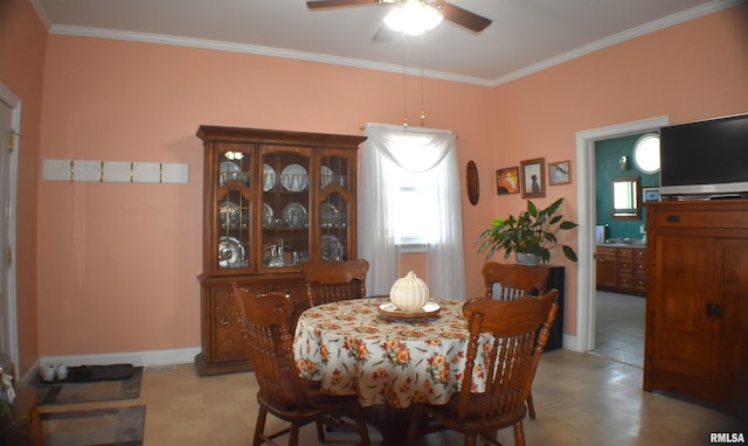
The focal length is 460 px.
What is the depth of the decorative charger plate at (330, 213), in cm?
390.8
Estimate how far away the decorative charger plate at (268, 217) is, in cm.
373.2
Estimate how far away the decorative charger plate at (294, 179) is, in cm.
383.0
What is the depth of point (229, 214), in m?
3.592
